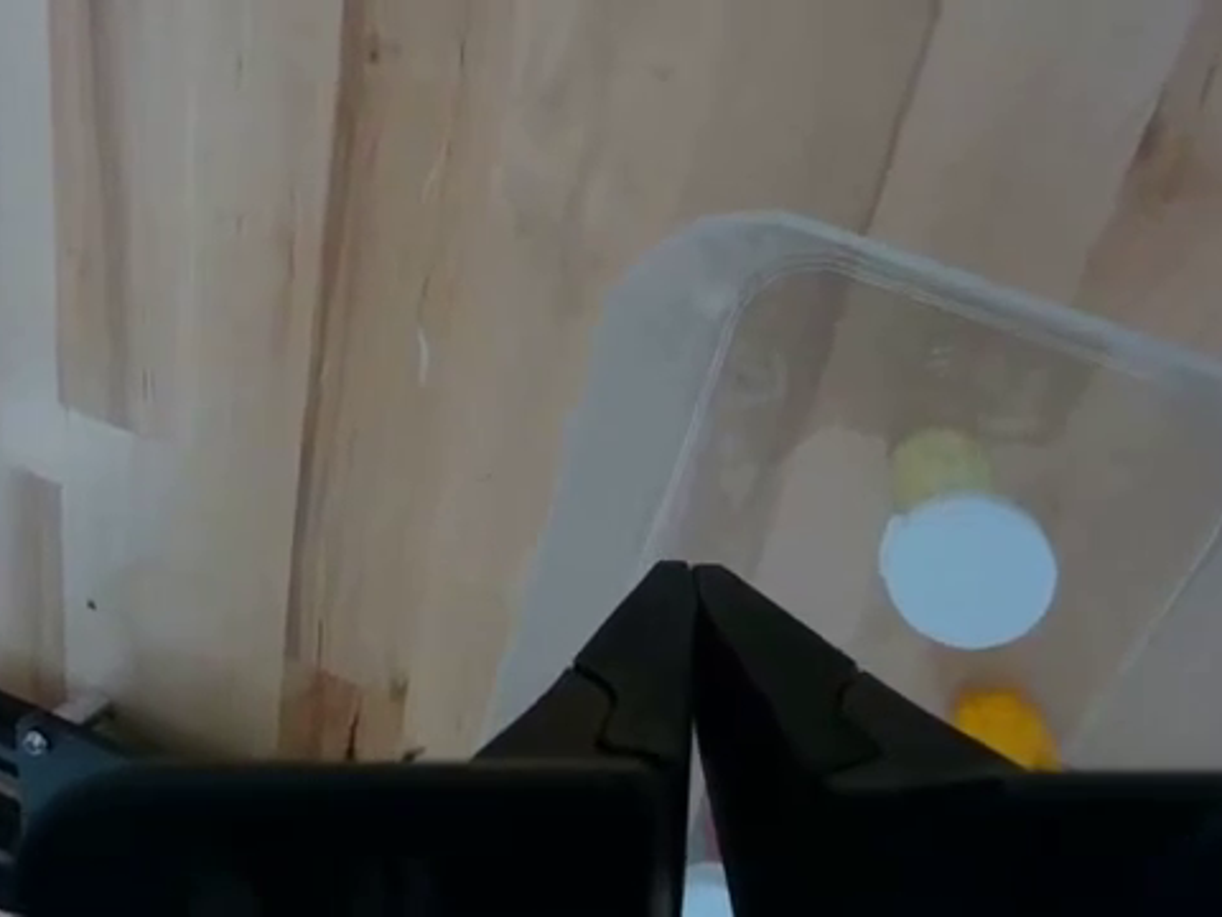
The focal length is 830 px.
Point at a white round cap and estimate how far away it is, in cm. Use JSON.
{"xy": [966, 556], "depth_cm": 13.9}
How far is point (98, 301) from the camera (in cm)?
25.3
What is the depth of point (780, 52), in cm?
18.3
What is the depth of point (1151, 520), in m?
0.191
